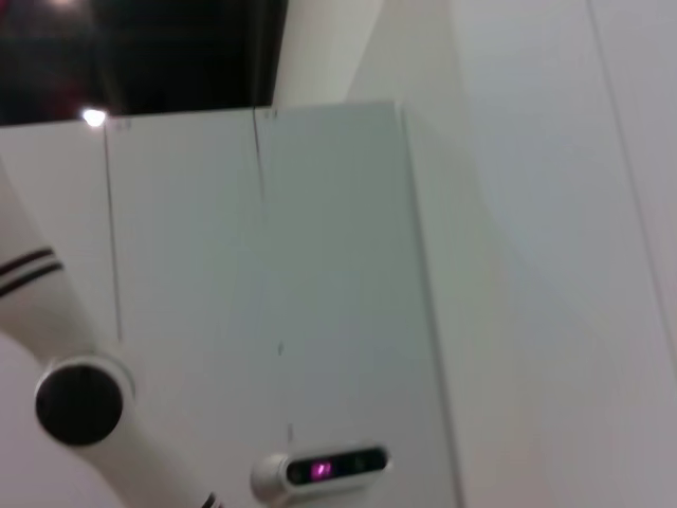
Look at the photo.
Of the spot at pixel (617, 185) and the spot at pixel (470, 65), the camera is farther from the spot at pixel (470, 65).
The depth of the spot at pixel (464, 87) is 1.09 m.
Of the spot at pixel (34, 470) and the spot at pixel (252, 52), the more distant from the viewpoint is the spot at pixel (252, 52).
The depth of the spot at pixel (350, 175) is 1.41 m.
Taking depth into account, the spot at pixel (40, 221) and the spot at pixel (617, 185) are 1.15 m apart.
